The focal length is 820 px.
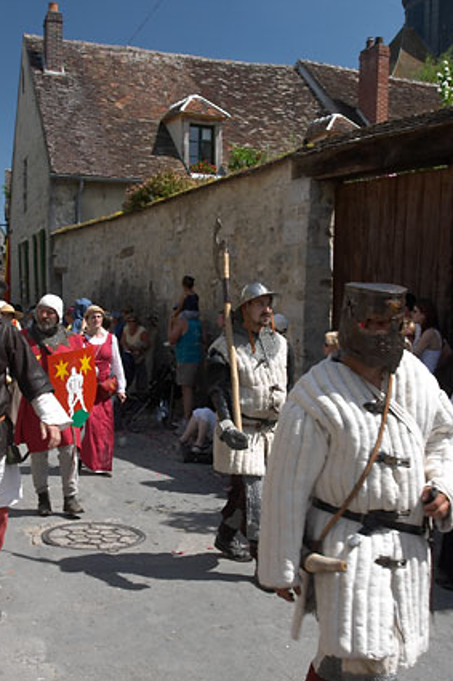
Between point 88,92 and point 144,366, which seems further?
point 88,92

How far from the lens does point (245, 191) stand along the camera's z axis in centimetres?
1011

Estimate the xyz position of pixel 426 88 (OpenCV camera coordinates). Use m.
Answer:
(6.37, -8.01, 26.25)

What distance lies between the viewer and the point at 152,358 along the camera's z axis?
13.6 meters

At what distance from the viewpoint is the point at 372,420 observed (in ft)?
8.92

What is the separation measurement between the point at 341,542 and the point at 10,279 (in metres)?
29.5

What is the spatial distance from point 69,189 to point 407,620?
2091 centimetres

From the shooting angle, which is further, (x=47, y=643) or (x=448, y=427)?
(x=47, y=643)

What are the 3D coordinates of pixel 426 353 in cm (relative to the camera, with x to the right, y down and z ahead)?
(168, 11, 689)

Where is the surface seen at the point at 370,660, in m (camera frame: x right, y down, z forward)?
(0.47, 1.04, 2.64)

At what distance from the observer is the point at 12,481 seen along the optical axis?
4490mm

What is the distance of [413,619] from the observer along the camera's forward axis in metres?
2.73

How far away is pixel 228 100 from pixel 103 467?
18.4 metres

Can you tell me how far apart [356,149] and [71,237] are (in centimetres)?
1185

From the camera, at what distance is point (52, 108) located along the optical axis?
2321 centimetres

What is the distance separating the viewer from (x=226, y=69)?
26277mm

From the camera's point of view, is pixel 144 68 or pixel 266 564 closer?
pixel 266 564

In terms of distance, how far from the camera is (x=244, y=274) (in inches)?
398

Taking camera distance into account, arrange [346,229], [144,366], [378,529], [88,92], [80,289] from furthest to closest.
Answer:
1. [88,92]
2. [80,289]
3. [144,366]
4. [346,229]
5. [378,529]

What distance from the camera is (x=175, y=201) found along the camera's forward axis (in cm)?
1241

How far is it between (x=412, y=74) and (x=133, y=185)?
2712cm

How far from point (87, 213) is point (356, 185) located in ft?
49.7

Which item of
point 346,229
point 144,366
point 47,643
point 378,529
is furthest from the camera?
point 144,366
